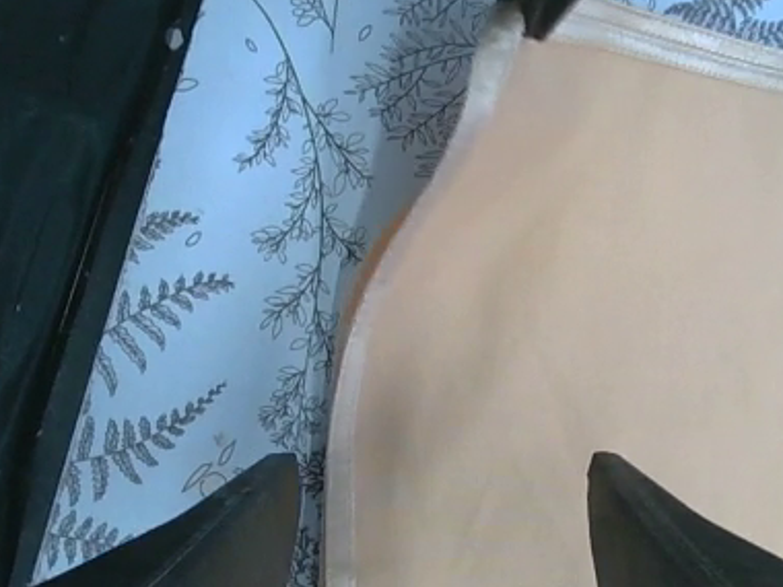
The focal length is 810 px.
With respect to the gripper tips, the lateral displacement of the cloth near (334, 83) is 0.032 metres to the left.
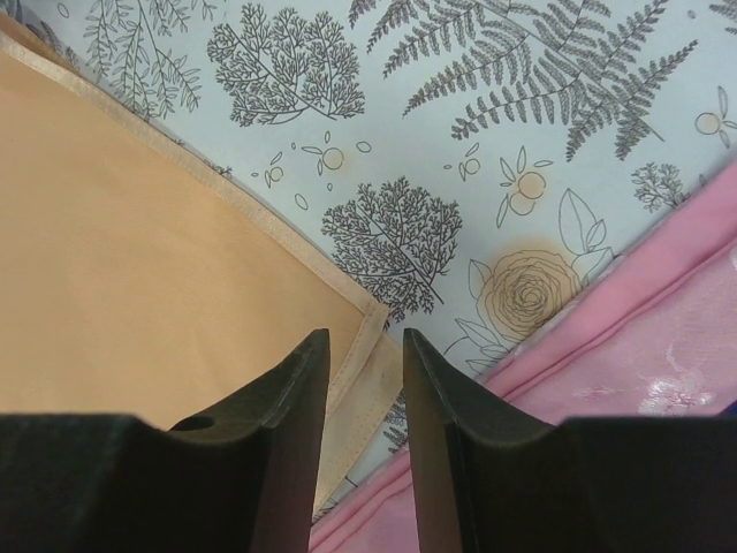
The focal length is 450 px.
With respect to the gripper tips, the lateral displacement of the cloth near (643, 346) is 0.100 metres to the right.
